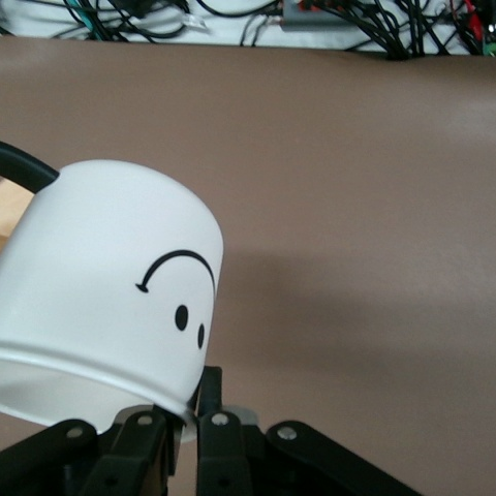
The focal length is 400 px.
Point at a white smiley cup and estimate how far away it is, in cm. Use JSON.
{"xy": [86, 322], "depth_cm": 11.2}
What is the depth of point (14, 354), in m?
0.10
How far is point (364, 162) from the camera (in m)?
0.47
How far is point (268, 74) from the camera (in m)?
0.47
